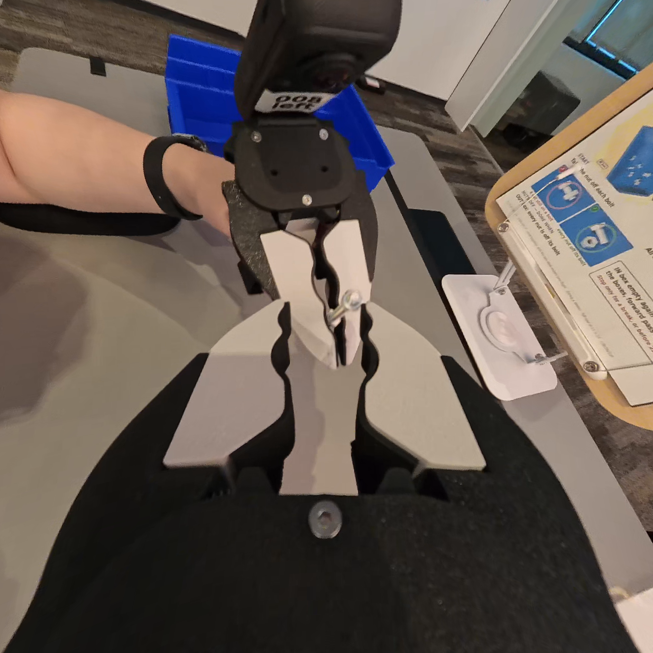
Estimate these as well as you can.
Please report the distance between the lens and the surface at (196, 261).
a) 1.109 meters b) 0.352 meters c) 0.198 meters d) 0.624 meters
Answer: b) 0.352 meters
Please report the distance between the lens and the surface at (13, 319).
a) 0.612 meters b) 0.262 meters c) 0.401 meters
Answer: b) 0.262 meters
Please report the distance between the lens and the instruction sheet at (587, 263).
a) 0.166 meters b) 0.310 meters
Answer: b) 0.310 meters
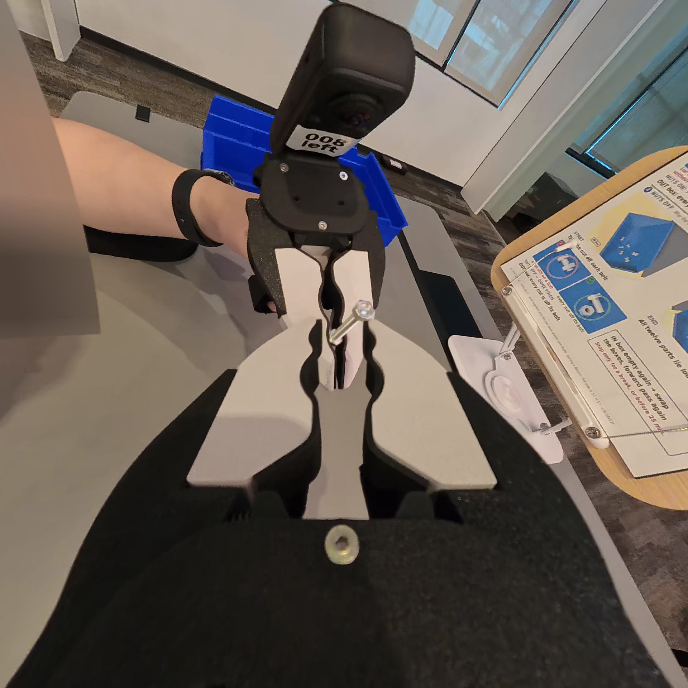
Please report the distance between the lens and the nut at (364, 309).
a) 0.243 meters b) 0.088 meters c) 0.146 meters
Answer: c) 0.146 meters
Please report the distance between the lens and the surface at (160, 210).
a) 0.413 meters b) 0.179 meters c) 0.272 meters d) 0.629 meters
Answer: c) 0.272 meters
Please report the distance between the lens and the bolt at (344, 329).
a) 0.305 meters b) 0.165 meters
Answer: b) 0.165 meters
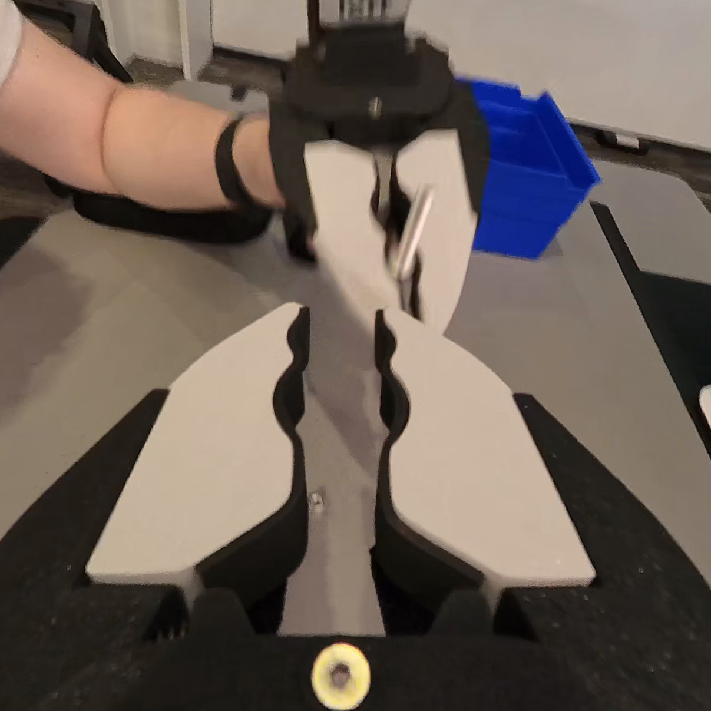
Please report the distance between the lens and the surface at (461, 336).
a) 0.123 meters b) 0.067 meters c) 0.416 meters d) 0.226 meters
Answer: c) 0.416 meters
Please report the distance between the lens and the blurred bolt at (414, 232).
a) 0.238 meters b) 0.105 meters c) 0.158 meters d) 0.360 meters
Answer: c) 0.158 meters
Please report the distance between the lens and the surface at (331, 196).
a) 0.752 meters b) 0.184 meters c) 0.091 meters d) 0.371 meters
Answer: b) 0.184 meters
